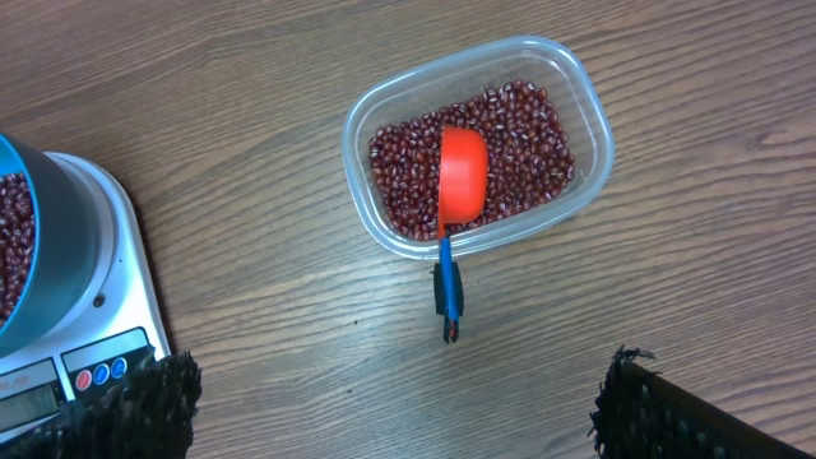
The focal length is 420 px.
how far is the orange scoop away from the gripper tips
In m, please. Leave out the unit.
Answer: 0.175
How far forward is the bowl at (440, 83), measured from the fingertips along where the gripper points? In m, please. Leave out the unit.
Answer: 0.214
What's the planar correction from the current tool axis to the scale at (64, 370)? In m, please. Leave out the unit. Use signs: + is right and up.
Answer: (-0.255, -0.153)
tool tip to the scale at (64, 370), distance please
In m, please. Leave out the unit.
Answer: 0.338
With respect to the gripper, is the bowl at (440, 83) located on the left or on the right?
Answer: right
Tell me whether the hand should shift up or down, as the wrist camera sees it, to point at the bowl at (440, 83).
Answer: up
